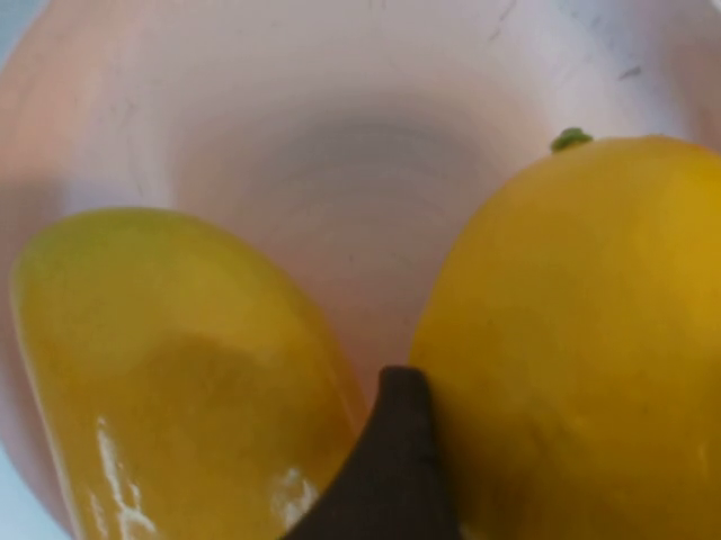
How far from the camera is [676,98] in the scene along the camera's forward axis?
147 mm

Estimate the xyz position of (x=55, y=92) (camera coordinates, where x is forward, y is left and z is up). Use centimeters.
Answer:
(15.9, 7.0, 4.3)

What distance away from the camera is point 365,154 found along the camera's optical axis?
161mm

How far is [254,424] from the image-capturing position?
0.12 m

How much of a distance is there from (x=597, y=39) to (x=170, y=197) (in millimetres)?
105

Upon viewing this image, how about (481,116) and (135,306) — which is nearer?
(135,306)

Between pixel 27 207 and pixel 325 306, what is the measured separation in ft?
0.25

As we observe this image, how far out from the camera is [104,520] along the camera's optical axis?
124 millimetres

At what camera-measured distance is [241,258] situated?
0.14m

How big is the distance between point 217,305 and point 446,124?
6.9cm

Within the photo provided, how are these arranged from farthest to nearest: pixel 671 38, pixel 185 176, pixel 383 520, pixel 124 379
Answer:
pixel 185 176 > pixel 671 38 > pixel 124 379 > pixel 383 520

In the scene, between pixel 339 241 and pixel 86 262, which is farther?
pixel 339 241

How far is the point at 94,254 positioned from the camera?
0.419ft

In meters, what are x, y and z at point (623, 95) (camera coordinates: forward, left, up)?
(0.149, -0.058, 0.040)

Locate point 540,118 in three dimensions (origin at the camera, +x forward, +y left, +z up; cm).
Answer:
(15.3, -4.1, 3.6)

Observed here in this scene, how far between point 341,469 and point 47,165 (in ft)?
0.40

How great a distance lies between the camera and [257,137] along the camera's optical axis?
16.3cm

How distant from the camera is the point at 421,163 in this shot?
0.16 m

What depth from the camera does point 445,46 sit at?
5.97 inches

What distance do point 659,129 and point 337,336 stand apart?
0.09 meters

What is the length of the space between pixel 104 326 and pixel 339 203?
65 millimetres

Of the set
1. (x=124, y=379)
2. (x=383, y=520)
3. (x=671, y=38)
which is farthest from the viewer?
(x=671, y=38)

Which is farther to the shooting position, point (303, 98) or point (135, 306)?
point (303, 98)
